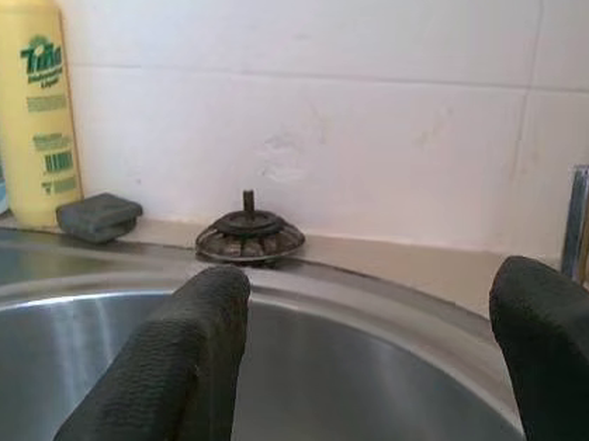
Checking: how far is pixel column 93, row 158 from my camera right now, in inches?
17.7 in
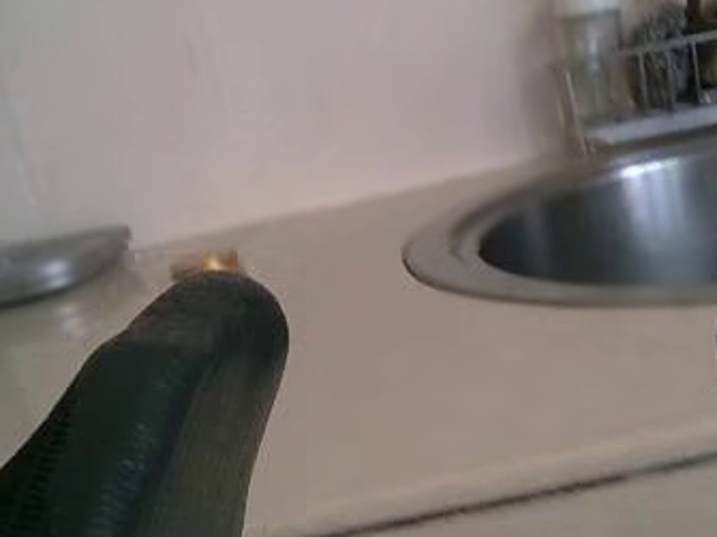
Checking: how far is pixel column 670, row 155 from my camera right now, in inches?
27.7 in
